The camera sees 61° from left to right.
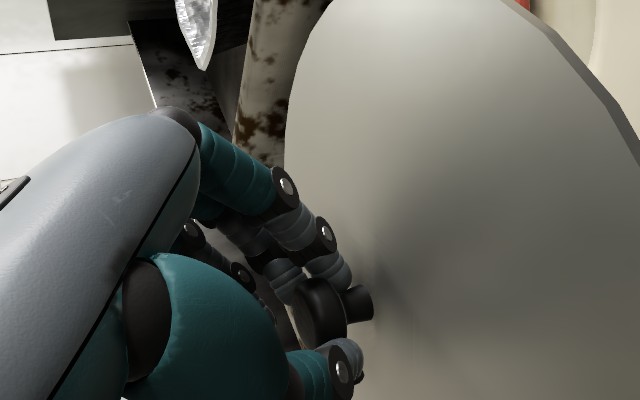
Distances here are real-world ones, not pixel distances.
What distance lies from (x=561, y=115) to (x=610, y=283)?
38 mm

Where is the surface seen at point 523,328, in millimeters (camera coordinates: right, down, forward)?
(51, 32, 136)

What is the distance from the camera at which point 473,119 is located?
14.1cm

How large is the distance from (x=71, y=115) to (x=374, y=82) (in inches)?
42.36

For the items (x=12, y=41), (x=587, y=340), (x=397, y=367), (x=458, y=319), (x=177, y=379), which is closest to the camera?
(x=177, y=379)

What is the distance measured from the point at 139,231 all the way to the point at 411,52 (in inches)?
3.91

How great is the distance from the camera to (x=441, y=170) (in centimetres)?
15.3

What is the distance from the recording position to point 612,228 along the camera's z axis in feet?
0.367

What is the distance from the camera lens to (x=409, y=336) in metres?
0.175

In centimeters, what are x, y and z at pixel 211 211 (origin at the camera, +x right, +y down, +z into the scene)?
(-3.7, 0.4, 18.2)

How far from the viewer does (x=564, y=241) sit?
0.122 m

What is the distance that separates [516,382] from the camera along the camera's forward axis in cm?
14.1

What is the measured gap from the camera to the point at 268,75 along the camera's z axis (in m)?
0.462

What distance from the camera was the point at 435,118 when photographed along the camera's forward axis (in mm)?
153

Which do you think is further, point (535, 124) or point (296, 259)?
point (296, 259)

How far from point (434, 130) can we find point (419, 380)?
0.270 ft

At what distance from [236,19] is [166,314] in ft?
1.520

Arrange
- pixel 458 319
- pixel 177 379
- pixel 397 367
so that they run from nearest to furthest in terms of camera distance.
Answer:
pixel 177 379
pixel 458 319
pixel 397 367

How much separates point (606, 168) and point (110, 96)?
118.5 centimetres

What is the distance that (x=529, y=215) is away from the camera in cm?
12.9

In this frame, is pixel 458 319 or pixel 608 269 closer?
pixel 608 269

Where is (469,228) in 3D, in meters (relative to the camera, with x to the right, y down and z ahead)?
(0.040, 0.008, 0.146)

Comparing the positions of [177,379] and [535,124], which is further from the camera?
[535,124]
